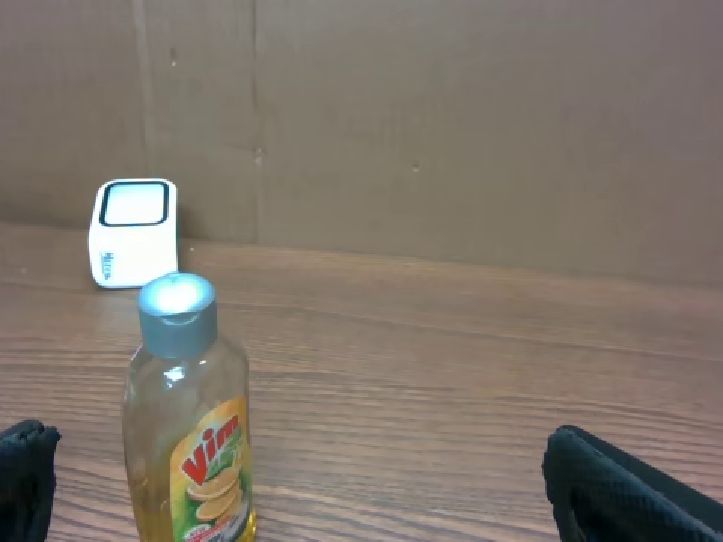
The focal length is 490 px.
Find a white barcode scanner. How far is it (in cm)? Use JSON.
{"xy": [133, 216], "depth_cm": 53.5}
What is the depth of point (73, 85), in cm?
60.8
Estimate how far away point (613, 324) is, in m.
0.493
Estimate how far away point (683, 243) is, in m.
0.564
